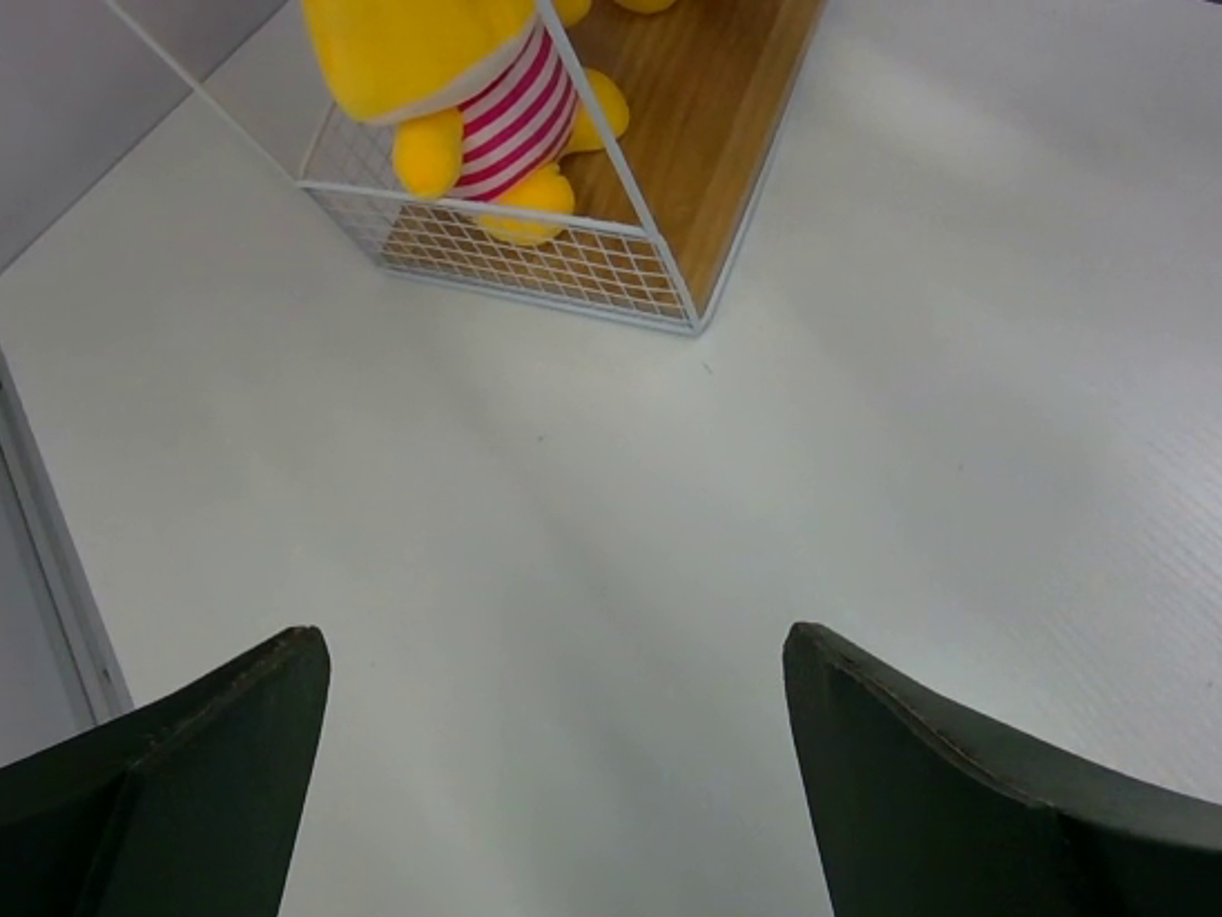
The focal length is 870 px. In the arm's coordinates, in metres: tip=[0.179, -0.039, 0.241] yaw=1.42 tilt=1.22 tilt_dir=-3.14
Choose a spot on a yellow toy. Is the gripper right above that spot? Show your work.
Yellow toy: pixel (473, 88)
Spot straight below the gripper: (774, 751)
Error right in the picture ≈ -0.081 m
Error up in the picture ≈ 0.256 m
Picture right, in the arm's axes = (cos(yaw), sin(yaw)) = (cos(1.42), sin(1.42)) = (0.150, 0.989)
Picture up, in the arm's axes = (-sin(yaw), cos(yaw)) = (-0.989, 0.150)
Move = error right × picture right + error up × picture up = -0.081 × (0.150, 0.989) + 0.256 × (-0.989, 0.150) = (-0.265, -0.042) m
Target = tip + move = (0.179, -0.039) + (-0.265, -0.042) = (-0.086, -0.081) m
Distance to move = √((-0.265)² + (-0.042)²) = 0.268 m
Lined up (within 0.02 m)? 0.268 ≥ 0.02, so no
